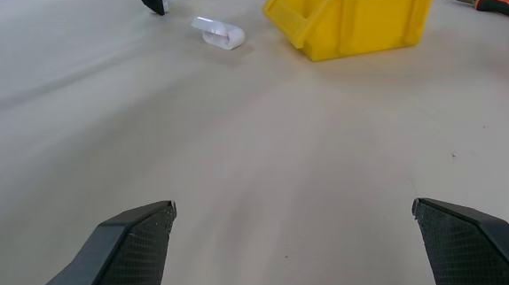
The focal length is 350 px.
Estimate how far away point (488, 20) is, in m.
0.496
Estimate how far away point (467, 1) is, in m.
0.537
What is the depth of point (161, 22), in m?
0.495
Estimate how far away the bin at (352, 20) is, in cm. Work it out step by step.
True size ≈ 17.6 cm
Opposite edges: (271, 20), (425, 20)
Size in pixels = 425 - 271 = 154 px
Depth = focal length × true size / size in pixels = 350 × 17.6 / 154 = 40.0 cm
